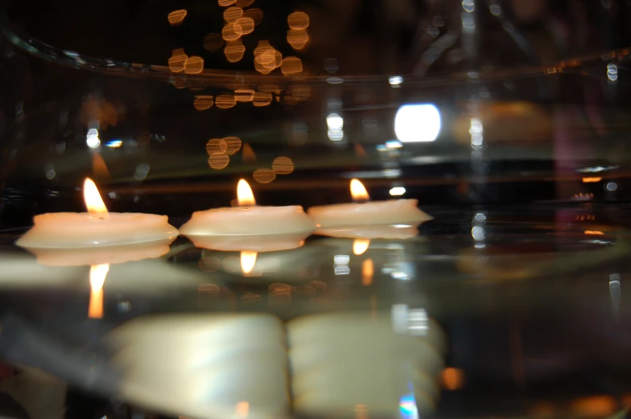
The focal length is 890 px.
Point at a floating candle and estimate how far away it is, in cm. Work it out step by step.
Position in the image: (96, 227)
Edge pixels: (18, 240), (171, 225)
Size in pixels = √((171 - 18)² + (240 - 225)²) = 154 px
Actual size ≈ 4.3 cm
Distance = focal length × actual size / size in pixels = 890 × 4.3 / 154 = 24.9 cm
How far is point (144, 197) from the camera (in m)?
0.355
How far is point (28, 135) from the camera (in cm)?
34.6
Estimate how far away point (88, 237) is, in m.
0.246
